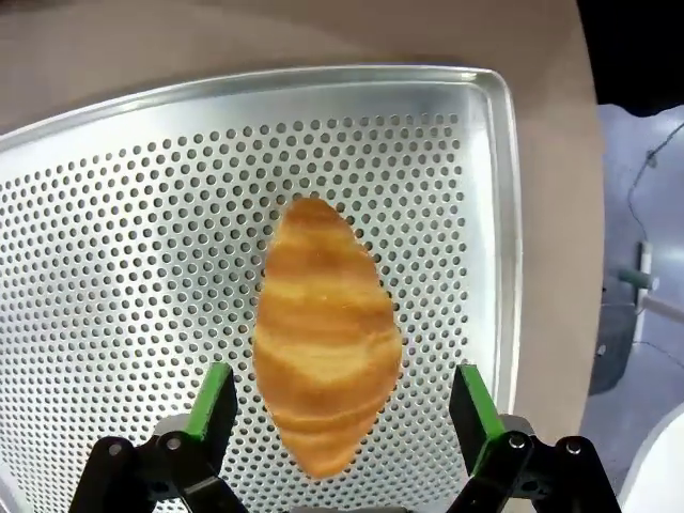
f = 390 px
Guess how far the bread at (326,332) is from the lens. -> Looks like 15.3 centimetres.
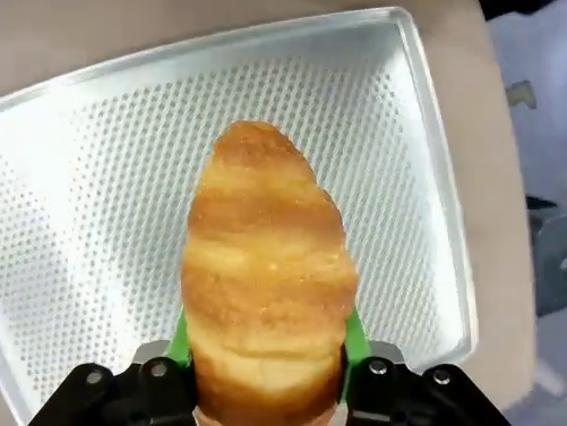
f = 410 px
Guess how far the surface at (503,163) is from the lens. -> Looks like 32.4 centimetres.
